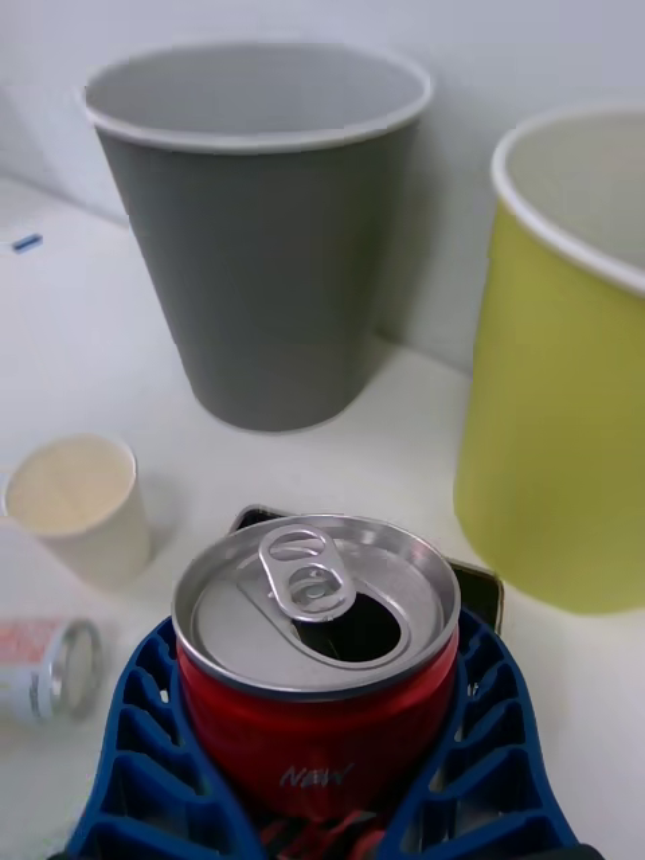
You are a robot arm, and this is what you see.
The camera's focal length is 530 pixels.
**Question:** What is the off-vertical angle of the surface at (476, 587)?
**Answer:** 89 deg

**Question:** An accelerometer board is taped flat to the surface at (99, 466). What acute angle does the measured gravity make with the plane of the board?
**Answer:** 26 deg

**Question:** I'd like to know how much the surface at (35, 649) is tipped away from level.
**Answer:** 5 deg

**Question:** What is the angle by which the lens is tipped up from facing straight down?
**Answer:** 43 deg

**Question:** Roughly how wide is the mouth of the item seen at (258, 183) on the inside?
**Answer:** 19.1 centimeters

